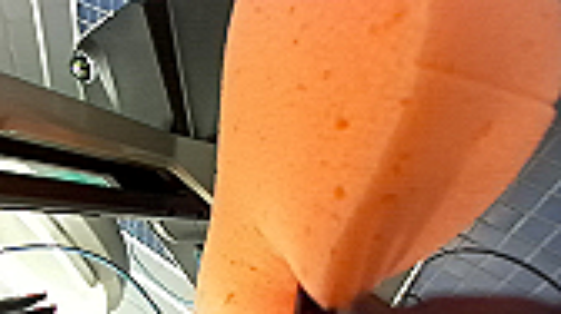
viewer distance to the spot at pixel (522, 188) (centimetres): 56
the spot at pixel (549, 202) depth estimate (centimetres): 54
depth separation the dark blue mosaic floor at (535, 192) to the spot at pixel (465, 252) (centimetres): 12
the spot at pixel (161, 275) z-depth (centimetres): 118
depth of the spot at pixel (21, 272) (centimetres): 68
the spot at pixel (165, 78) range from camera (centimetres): 46
